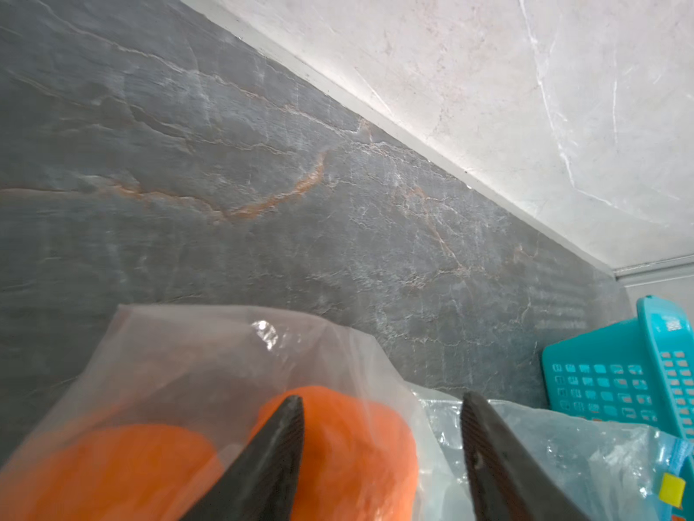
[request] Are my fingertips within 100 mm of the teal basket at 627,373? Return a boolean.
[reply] false
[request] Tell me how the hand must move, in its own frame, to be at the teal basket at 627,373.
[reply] right by 205 mm; down by 109 mm; forward by 111 mm
